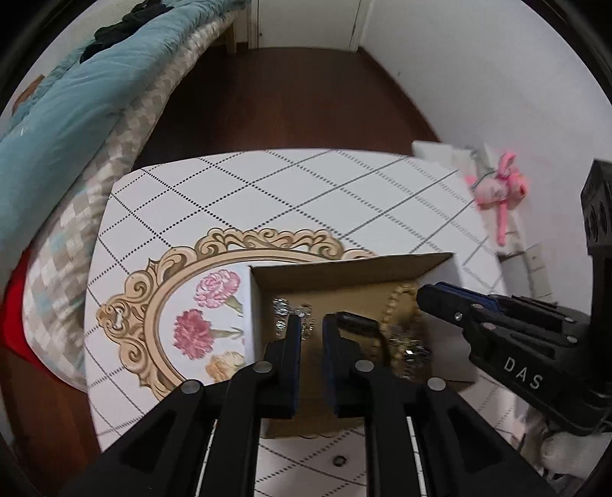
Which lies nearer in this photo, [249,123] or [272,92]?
[249,123]

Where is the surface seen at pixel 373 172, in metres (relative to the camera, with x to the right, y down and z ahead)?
(0.089, -0.117, 0.295)

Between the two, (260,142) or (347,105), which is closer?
(260,142)

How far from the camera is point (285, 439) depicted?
17.5cm

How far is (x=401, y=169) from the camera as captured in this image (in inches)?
12.00

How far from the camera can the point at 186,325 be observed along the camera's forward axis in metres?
0.204

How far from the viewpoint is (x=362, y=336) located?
21.5 cm

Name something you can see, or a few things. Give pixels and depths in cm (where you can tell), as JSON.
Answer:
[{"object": "white cardboard box", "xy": [251, 306], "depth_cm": 15.1}, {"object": "small glittering stud", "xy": [306, 331]}, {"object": "round patterned table", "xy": [306, 191], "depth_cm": 27.2}, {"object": "teal duvet", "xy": [69, 107]}]

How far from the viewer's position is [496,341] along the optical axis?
0.070 metres

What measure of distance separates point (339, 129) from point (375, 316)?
1004 millimetres

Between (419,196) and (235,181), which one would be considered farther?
(419,196)

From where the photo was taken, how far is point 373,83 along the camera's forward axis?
1.220 meters

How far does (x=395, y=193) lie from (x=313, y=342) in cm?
21.2

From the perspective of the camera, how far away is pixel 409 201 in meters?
0.285

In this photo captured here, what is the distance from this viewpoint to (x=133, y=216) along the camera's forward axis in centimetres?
23.8

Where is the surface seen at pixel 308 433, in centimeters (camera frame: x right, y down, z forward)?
(0.1, 11.5, 12.4)

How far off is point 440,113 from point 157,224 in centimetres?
123.7

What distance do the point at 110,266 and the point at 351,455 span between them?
1.131ft
